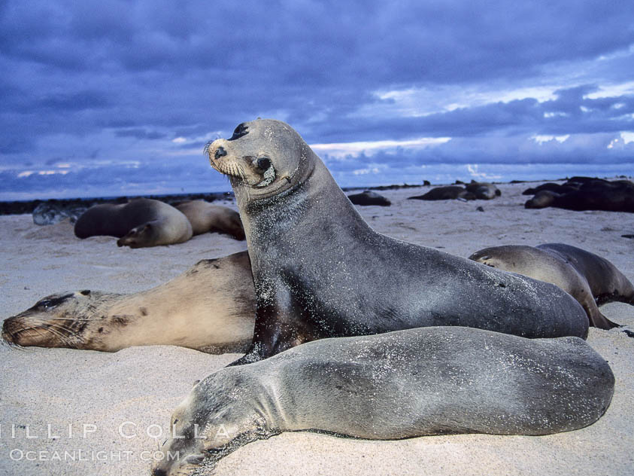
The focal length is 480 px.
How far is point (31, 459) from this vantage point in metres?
2.04

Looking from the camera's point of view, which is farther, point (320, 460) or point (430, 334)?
point (430, 334)

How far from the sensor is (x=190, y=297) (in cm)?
339

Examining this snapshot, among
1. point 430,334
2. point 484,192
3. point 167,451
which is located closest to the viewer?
point 167,451

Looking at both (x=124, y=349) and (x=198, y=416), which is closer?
(x=198, y=416)

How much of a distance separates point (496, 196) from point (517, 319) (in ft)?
49.2

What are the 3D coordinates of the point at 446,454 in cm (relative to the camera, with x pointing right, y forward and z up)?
(55, 205, -92)

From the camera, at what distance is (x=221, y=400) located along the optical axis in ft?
6.89

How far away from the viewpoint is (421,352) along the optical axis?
2.26m

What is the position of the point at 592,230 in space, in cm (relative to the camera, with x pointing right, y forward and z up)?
(473, 819, 14)

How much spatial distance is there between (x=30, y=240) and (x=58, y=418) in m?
7.75

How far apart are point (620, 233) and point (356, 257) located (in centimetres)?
684

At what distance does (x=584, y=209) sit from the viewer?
36.8 ft

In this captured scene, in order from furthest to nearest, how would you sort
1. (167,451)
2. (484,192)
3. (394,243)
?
(484,192) → (394,243) → (167,451)

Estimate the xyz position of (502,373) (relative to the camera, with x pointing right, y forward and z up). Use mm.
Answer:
(837, 2163, -611)

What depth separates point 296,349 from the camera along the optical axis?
2466 mm

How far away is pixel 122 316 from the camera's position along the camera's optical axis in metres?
3.38

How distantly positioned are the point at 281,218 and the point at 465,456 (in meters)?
1.71

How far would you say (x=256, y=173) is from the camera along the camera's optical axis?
3055mm

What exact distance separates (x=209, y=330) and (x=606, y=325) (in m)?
2.99

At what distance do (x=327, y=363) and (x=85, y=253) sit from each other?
615 centimetres

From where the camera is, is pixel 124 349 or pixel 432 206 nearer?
pixel 124 349

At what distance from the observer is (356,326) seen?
281cm
